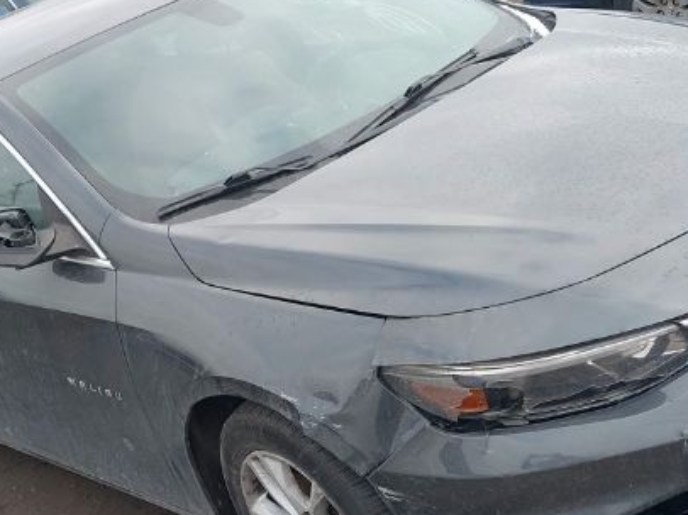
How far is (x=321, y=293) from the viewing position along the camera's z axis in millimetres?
2631

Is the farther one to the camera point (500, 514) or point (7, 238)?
point (7, 238)

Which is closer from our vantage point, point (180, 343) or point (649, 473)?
point (649, 473)

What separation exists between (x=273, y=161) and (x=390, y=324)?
0.89 m

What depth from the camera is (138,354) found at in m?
3.08

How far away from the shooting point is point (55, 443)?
3781 millimetres

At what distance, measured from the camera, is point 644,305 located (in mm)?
2320

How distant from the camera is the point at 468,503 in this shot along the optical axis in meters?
2.40

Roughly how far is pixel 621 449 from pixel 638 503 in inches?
5.0

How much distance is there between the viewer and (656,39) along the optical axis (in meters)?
3.58

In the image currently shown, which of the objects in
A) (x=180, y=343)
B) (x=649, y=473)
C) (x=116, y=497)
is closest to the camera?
(x=649, y=473)

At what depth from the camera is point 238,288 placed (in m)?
2.80

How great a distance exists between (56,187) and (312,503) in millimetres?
1179

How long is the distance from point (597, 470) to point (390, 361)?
495 millimetres

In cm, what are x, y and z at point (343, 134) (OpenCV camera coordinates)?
(0, -35, 328)

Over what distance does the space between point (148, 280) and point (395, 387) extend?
34.4 inches

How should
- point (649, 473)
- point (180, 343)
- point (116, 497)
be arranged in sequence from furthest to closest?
1. point (116, 497)
2. point (180, 343)
3. point (649, 473)

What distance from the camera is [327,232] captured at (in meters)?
2.75

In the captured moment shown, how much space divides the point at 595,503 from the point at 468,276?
0.55 m

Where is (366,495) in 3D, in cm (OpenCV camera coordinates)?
(5, 55, 260)

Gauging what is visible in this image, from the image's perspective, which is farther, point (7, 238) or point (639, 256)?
point (7, 238)

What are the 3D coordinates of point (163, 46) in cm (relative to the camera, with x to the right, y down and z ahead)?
(-58, -67, 367)

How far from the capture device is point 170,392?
3.03 meters
